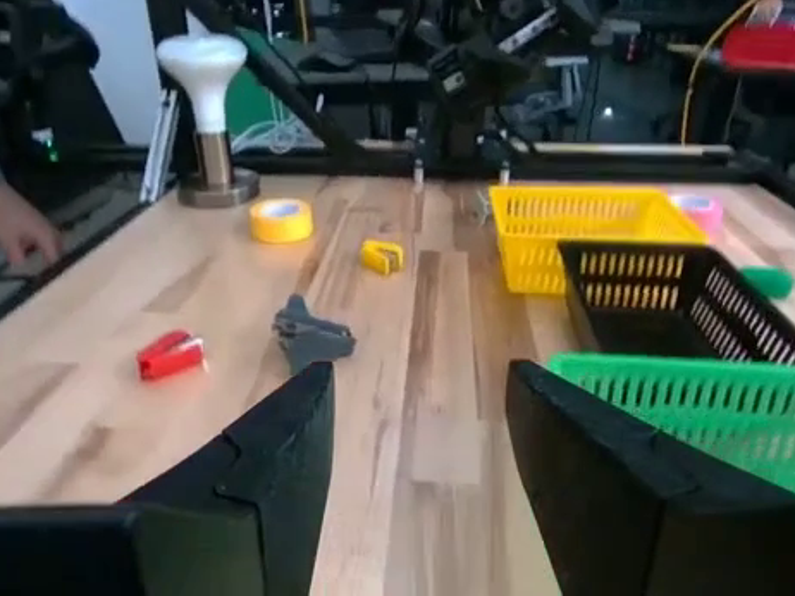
- Hey, are your fingertips off to the right of the red stapler? Format: JSON
- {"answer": true}
- Given the remover, is the red stapler left or right of it in the image? Format: JSON
- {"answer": "left"}
- Is a 0.4 m forward movement of the gripper going to overshoot the remover with the fingertips? Format: JSON
- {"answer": true}
